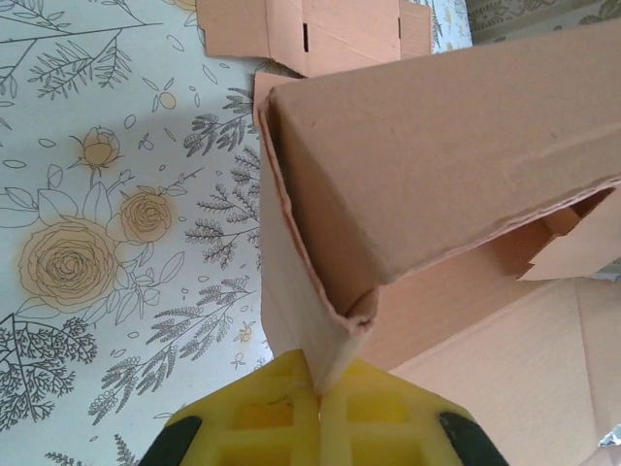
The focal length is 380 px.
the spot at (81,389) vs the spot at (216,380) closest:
The spot at (81,389).
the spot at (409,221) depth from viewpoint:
5.3 centimetres.
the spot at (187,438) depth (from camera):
5.8 centimetres.
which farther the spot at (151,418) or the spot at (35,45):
The spot at (151,418).
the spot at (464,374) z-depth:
14.6 centimetres.
